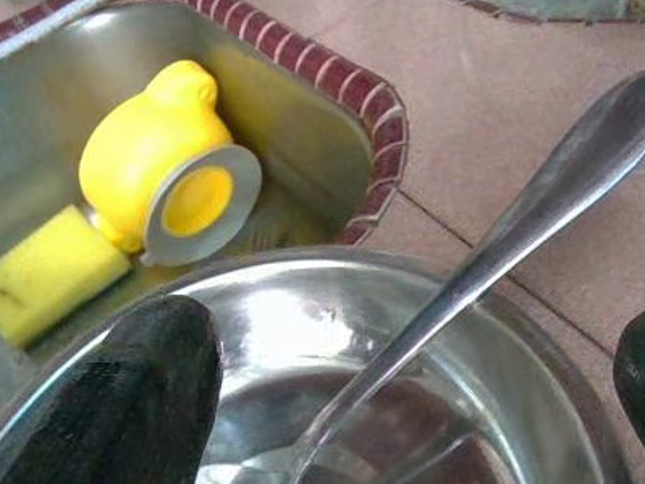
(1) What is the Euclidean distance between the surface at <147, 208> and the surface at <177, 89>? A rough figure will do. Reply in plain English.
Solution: It comes to 74 mm.
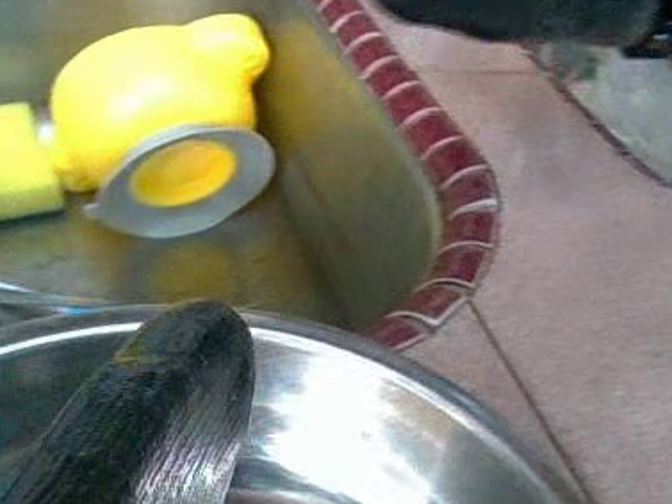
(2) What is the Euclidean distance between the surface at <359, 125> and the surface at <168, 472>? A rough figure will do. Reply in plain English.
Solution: It comes to 245 mm.
